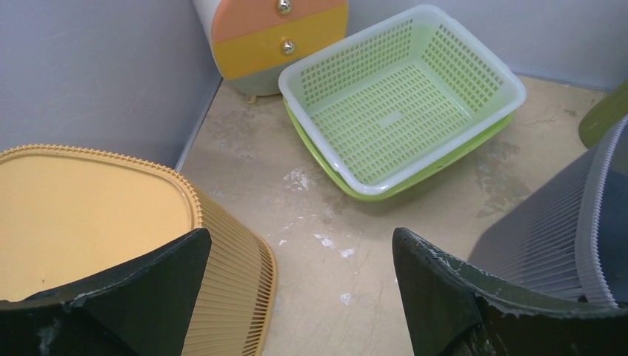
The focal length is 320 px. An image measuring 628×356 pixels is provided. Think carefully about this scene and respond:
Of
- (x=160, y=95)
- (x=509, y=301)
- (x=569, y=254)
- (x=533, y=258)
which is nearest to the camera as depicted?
(x=509, y=301)

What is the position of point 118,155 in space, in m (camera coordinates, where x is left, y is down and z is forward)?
(0.157, -0.020, 0.248)

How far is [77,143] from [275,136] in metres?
0.30

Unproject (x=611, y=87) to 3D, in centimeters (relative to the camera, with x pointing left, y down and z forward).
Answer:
(-60.9, -19.4, 65.6)

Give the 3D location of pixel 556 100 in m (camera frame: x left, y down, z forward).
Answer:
(-0.487, -0.165, 0.644)

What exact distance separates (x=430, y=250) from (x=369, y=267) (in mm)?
419

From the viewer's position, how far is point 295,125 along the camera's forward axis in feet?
1.72

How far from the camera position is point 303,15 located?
0.48m

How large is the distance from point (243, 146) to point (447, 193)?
38.0cm

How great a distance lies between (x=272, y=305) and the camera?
0.48 metres

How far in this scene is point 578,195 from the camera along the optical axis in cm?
27.0

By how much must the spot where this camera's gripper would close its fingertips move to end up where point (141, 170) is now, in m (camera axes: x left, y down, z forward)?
(0.129, -0.033, 0.096)

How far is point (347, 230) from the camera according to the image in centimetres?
53.5

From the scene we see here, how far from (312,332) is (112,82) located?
0.46m

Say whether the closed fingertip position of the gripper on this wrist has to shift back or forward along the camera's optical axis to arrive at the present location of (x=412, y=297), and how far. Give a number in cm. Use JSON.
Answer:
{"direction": "back", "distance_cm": 3.0}

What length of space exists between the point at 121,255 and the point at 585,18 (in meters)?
0.78

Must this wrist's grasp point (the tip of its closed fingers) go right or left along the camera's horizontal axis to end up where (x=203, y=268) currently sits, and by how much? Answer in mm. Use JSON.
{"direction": "left", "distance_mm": 43}

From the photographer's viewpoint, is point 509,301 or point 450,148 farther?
point 450,148

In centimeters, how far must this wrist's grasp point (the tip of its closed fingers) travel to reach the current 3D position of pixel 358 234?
39.6

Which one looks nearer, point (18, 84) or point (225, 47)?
point (18, 84)

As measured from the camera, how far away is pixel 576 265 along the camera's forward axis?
0.24m

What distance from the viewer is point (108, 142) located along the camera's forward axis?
0.45m

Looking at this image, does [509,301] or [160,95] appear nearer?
[509,301]

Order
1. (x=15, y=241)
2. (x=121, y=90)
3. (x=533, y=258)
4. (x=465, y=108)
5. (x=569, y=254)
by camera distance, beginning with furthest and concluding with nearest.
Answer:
(x=465, y=108)
(x=121, y=90)
(x=533, y=258)
(x=569, y=254)
(x=15, y=241)

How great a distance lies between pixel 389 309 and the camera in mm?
487

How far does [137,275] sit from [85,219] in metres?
0.19

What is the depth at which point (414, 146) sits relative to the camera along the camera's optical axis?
58.7cm
